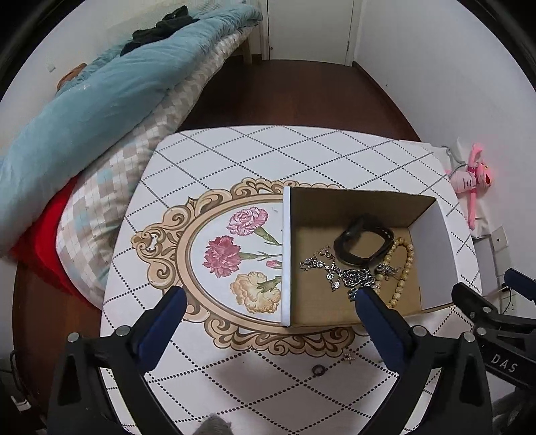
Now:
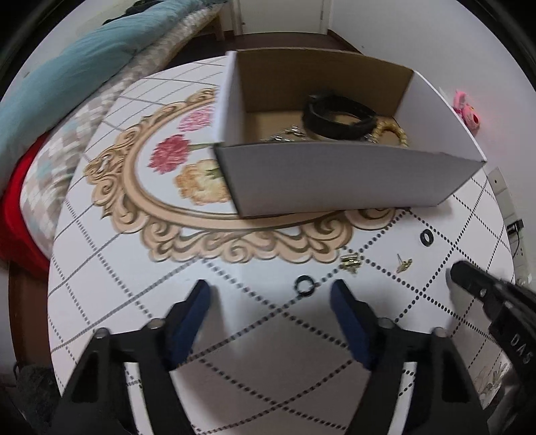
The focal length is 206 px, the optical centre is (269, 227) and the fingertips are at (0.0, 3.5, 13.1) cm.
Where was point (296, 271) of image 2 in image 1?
[314, 361]
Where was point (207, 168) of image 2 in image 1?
[257, 281]
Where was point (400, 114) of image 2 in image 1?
[414, 228]
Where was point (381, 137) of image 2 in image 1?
[393, 255]
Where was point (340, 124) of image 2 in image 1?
[362, 258]
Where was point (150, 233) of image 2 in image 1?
[212, 326]
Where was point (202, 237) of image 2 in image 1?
[255, 336]
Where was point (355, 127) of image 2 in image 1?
[373, 260]
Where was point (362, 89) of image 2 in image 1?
[388, 214]
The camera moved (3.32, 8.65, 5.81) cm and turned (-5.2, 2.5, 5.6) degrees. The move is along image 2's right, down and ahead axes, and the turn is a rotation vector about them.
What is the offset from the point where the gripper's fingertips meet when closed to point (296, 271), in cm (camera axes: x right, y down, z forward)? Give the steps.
In image 1: (314, 361)
Lens distortion: too large to triangulate
Depth by eye ≈ 12.6 cm
Right of the camera = (x − centre x) × depth / focal length = (296 − 269) × 12.6 / 206 = 1.7 cm
Down from the camera = (y − centre y) × depth / focal length = (271 − 227) × 12.6 / 206 = 2.7 cm
From the fingertips = (right, down, depth) − fingertips = (1.7, 2.7, 12.6) − (0.0, 3.5, 13.1) = (1.7, -0.8, -0.5) cm
If I closed now, would that point be between the fingertips? yes
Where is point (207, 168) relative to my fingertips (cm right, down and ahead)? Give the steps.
In image 1: (257, 281)
Lens distortion: small
Without the rotation = (257, 281) rotated by (5.2, -2.5, -5.6) degrees = (253, 263)
Parallax in y = 263 − 168 = 95 px
Pixels from centre = 263 − 227 = 36 px
Depth = (focal length × move down − pixels from centre × move ahead) / parallax = (206 × 8.65 − 36 × 5.81) / 95 = (1781.9 − 209.16) / 95 = 1572.74 / 95 = 16.6 cm
Right of the camera ≈ -5.3 cm
Down from the camera ≈ -5.0 cm
From the fingertips = (right, down, depth) − fingertips = (-5.3, -5.0, 16.6) − (0.0, 3.5, 13.1) = (-5.3, -8.5, 3.5) cm
If I closed now, would that point be between the fingertips? no
